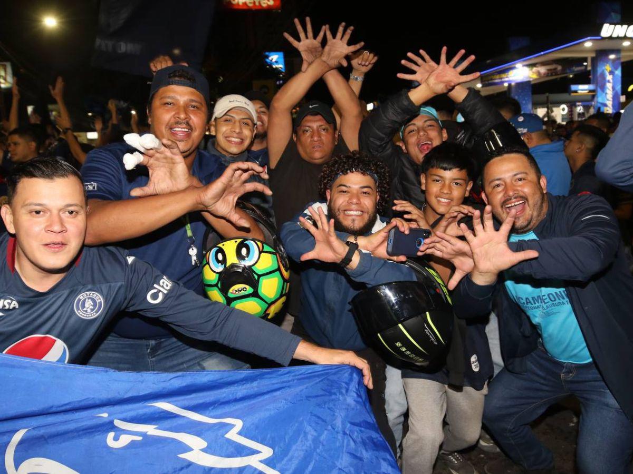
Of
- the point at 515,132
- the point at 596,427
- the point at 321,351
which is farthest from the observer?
the point at 515,132

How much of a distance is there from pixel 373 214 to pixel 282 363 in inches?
57.6

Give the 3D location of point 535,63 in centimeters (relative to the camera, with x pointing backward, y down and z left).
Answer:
(-3075, -1098, -1381)

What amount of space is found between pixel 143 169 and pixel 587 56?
31.0 m

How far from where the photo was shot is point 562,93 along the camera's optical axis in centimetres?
4072

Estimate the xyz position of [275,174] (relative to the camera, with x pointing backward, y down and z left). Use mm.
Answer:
(-4723, -606, 402)

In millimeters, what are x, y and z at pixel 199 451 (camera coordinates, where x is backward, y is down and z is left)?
(-2248, 990, 539)

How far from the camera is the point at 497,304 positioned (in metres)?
4.07

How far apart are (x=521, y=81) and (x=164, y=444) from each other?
1335 inches

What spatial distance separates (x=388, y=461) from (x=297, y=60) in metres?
23.2

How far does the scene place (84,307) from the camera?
274cm

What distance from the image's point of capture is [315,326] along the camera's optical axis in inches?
145

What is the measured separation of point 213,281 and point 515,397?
8.25 ft

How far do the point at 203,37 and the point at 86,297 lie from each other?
5207 millimetres

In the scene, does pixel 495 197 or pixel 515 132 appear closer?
pixel 495 197

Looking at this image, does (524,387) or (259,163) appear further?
(259,163)

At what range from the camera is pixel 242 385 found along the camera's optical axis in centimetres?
242

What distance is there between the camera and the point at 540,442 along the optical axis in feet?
13.2

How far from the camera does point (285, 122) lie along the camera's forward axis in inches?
184

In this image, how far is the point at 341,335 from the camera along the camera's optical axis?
353cm

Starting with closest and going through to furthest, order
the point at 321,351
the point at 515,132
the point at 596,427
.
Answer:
the point at 321,351, the point at 596,427, the point at 515,132

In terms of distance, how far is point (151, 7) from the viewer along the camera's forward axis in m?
6.51

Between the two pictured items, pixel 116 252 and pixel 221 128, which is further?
pixel 221 128
